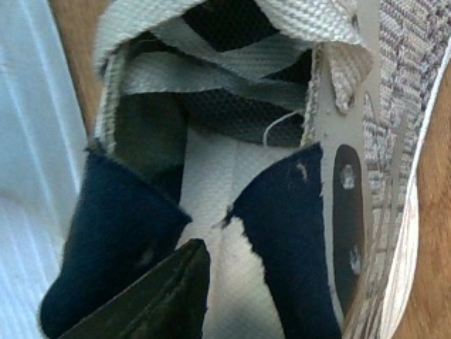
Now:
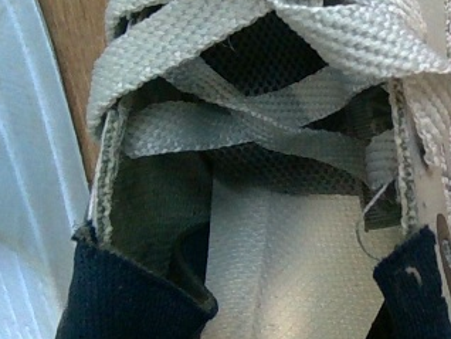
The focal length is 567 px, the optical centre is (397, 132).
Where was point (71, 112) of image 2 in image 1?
[75, 90]
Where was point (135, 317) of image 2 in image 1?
moved
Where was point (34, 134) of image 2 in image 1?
[44, 108]
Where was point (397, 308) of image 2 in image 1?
on the gripper
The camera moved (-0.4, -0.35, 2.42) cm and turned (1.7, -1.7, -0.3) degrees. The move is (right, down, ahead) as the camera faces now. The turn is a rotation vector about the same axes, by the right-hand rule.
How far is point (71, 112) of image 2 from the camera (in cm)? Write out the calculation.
Match in image 1: (75, 90)
Lens distortion: small
Without the rotation = (75, 90) rotated by (-1.7, 1.7, 0.3) degrees = (98, 106)
Disparity in x = 98 - 71 = 27 px
Pixels from centre = 98 - 397 = -299 px
Depth = (focal length * move right - pixels from centre * move ahead) / disparity = (567 * (-0.4) - (-299) * 2.42) / 27 = (-226.8 - (-723.58)) / 27 = 496.78 / 27 = 18.4 cm
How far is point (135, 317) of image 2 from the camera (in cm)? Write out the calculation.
Match in image 1: it moved, so can't triangulate
Depth ~ 7.3 cm
